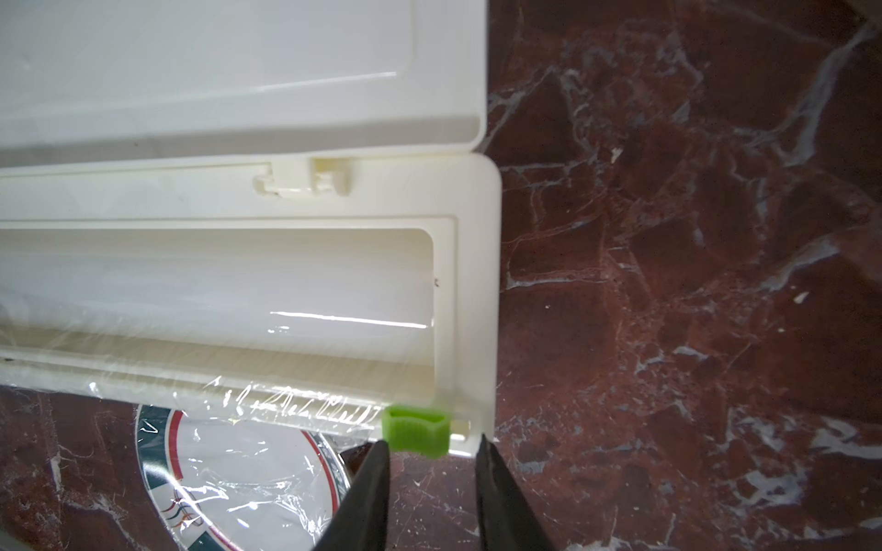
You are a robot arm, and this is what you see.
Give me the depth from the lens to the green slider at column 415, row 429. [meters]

0.098 meters

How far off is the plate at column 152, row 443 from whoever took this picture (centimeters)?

23.7 centimeters

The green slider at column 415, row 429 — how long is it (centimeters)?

2.3 centimeters

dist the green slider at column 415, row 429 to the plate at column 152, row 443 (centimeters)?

26.1 centimeters

